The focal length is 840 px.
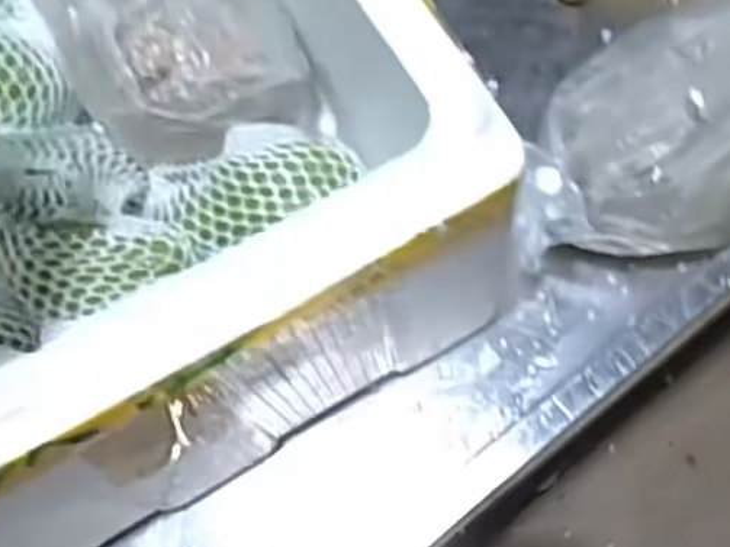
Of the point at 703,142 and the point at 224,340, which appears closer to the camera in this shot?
the point at 224,340

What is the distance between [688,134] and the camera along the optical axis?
436 mm

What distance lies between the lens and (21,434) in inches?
12.44

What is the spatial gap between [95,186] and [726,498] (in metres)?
1.00

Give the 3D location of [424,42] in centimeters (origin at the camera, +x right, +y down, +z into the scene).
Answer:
(2.5, -9.1, 34.9)

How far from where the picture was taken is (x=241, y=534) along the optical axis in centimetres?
48.3

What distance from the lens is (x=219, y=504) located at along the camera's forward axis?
0.49 meters

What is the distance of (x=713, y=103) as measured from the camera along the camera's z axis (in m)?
0.44

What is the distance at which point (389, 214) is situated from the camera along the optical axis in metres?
0.33

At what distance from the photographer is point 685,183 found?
447 millimetres

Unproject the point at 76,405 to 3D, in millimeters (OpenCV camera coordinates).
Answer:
(-103, 49, 319)

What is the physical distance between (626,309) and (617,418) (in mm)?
733

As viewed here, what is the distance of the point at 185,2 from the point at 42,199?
132 mm

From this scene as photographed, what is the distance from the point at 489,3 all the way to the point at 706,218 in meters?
0.22

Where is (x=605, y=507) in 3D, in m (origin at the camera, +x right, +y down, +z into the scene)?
(0.350, 0.340, 1.165)

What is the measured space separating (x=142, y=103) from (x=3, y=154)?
8.4cm

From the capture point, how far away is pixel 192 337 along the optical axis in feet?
1.06

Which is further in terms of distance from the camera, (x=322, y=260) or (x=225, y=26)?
(x=225, y=26)

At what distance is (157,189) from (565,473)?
2.782 ft

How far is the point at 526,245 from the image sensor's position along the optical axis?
46.0cm
